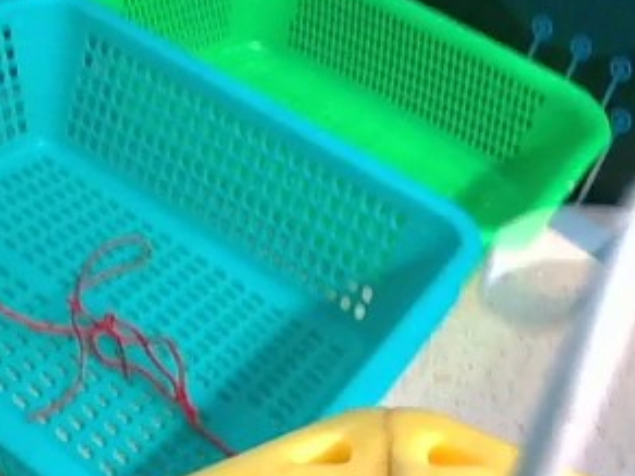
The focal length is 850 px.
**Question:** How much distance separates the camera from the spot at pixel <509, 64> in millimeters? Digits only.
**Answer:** 680

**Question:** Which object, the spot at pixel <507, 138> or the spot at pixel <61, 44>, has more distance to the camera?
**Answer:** spot at pixel <507, 138>

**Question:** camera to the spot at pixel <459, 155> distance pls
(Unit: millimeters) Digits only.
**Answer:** 721

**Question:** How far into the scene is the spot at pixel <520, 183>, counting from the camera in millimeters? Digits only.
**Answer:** 668

